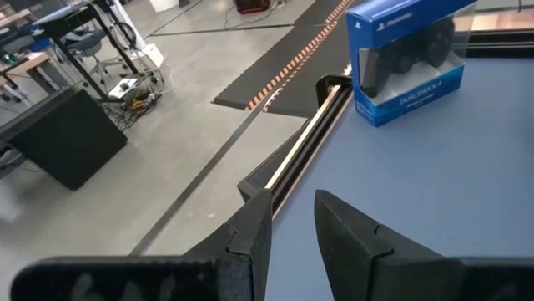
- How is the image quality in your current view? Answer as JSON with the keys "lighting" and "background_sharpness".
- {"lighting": "bright indoor light", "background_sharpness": "slightly soft"}
- how far in front of the tool tip is the blue box located at (405, 58), along the approach
Answer in a sentence.
- The approach-axis offset between the TCP and the blue box located at (405, 58) is 0.385 metres.
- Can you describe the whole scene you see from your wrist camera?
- My two dark gripper fingers are at the bottom of the view, over a blue-grey work surface with a boxed game controller near its far side. Beyond the surface's edge is a grey floor with dark mats that have an orange-and-black striped strip. Toward the upper left there are desks, chairs, cables and a large black boxy object.
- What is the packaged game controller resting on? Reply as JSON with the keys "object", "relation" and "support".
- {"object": "packaged game controller", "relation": "on", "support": "blue-grey tabletop"}
- wrist cam: the blue box located at (405, 58) above or below the jaws' center line, how far
Answer in a sentence.
- In the eye-in-hand camera, the up/down gap between the gripper's aim and the blue box located at (405, 58) is 0.051 metres up.
- Relative to where the hand is now, is the blue box located at (405, 58) left or right? Answer in a sentence.
- Horizontally, the blue box located at (405, 58) is offset from the gripper to the right.
